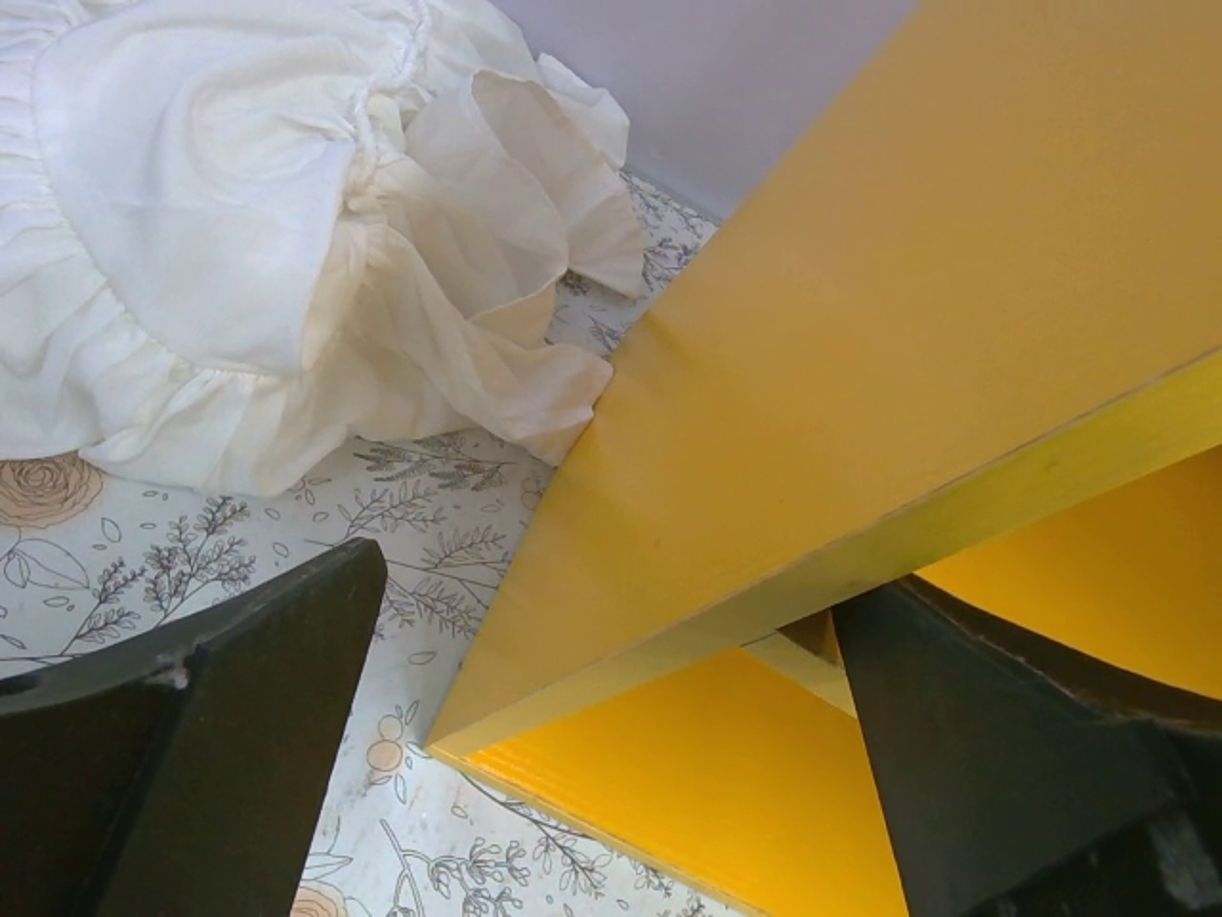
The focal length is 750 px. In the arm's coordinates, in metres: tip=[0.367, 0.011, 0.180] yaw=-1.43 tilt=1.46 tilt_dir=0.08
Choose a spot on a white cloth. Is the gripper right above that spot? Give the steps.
White cloth: at (294, 224)
Spot straight below the gripper: (374, 732)
Error right in the image ≈ -0.074 m
Error up in the image ≈ 0.131 m
Image right, in the arm's axes = (cos(yaw), sin(yaw)) = (cos(-1.43), sin(-1.43)) = (0.140, -0.990)
Image up, in the arm's axes = (-sin(yaw), cos(yaw)) = (0.990, 0.140)
Move = error right × image right + error up × image up = -0.074 × (0.140, -0.990) + 0.131 × (0.990, 0.140) = (0.119, 0.092) m
New position = tip + move = (0.367, 0.011) + (0.119, 0.092) = (0.486, 0.103) m
Length of the move = √(0.119² + 0.092²) = 0.150 m
Lined up (within 0.02 m)? 0.150 ≥ 0.02, so no
